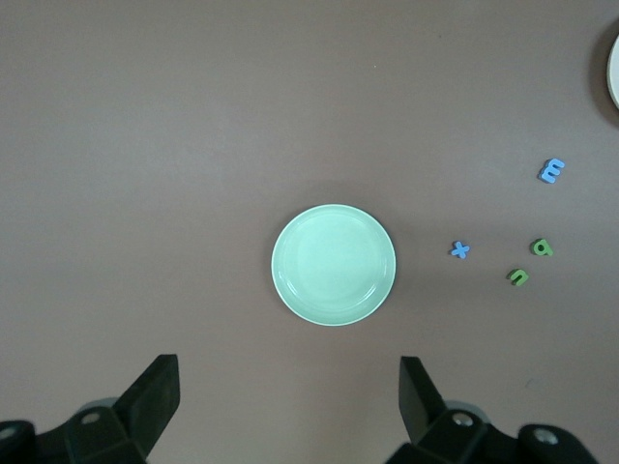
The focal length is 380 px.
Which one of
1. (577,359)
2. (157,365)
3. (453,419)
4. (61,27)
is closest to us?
(453,419)

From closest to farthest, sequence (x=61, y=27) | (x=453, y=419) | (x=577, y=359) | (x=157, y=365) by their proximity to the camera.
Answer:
(x=453, y=419) → (x=157, y=365) → (x=61, y=27) → (x=577, y=359)

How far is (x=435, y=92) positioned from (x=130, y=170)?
510 millimetres

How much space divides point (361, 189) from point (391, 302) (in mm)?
196

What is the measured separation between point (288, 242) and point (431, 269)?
24.4 centimetres

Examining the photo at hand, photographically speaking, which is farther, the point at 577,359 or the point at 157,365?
the point at 577,359

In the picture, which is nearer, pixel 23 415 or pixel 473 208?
pixel 473 208

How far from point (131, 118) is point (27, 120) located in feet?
0.553

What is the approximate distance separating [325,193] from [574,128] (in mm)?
415

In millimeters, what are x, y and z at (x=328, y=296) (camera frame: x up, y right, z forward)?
(-101, 26, 629)

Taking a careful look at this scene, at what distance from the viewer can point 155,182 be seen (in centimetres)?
61.4

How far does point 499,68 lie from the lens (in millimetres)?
589

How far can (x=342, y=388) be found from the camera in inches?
25.84

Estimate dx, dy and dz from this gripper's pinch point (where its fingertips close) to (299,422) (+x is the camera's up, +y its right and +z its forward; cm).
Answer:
(-27.1, -1.3, 50.1)

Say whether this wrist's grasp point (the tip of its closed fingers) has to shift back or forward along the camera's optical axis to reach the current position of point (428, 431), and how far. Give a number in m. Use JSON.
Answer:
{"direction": "back", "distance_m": 0.062}

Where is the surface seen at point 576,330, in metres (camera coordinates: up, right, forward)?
(-0.162, 0.456, 0.640)

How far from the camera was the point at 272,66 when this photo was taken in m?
0.591

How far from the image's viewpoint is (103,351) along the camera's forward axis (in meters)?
0.651

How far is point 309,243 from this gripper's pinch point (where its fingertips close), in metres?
0.458

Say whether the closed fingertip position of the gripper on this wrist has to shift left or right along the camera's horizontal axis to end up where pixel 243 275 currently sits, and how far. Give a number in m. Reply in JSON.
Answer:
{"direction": "left", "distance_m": 0.107}

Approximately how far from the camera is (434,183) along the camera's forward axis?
611 millimetres

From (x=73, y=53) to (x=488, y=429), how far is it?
73.4 centimetres

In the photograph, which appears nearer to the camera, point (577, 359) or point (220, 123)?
point (220, 123)

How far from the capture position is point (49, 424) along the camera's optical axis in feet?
2.192

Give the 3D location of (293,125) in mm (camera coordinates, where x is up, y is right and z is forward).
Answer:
(178, -31, 602)

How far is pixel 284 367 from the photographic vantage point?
0.653 m

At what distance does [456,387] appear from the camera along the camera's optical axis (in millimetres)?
655
